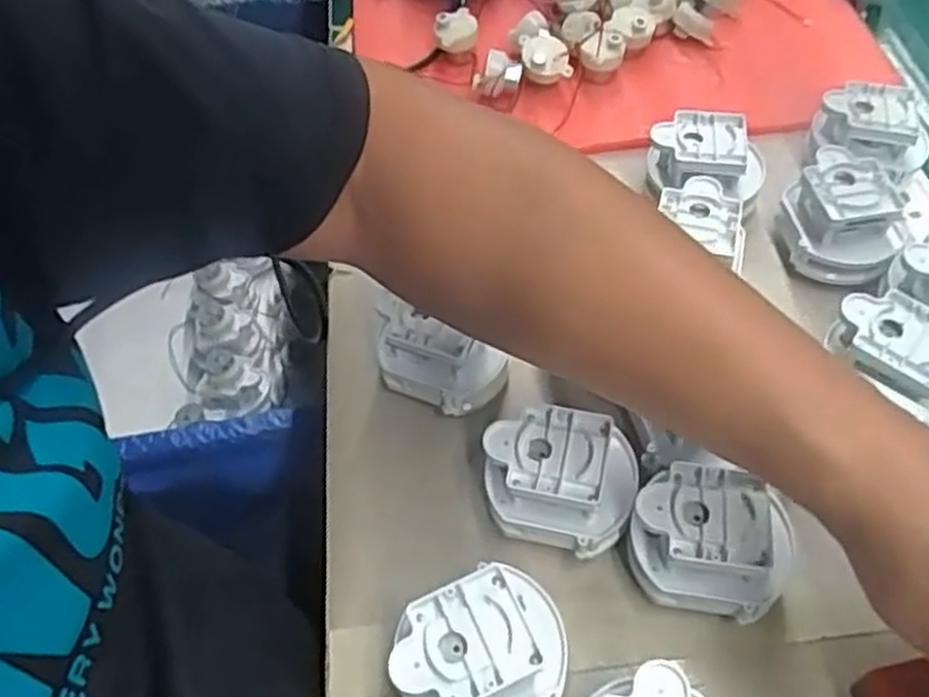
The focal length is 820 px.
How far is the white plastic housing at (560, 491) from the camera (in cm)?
38.7
